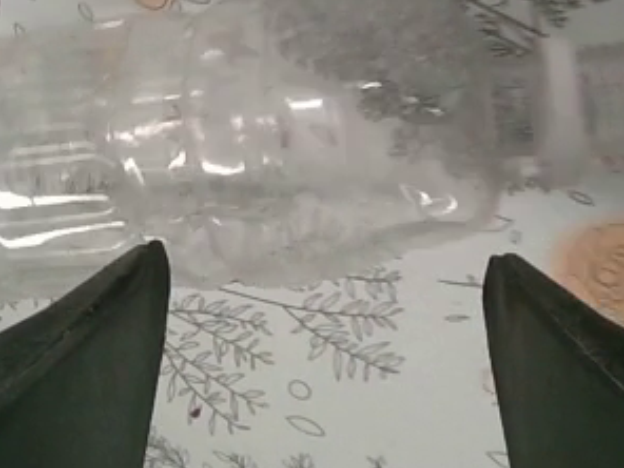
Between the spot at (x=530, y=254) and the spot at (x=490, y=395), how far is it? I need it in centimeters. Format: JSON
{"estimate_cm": 4.1}

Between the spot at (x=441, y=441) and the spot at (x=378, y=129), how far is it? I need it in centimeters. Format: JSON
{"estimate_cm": 8.9}

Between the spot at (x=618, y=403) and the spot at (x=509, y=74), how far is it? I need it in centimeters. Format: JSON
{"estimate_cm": 12.9}

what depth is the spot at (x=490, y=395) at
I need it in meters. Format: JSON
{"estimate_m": 0.224}

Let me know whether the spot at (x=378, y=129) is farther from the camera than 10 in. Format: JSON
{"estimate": false}

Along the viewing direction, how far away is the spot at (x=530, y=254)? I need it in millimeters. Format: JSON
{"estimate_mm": 209}

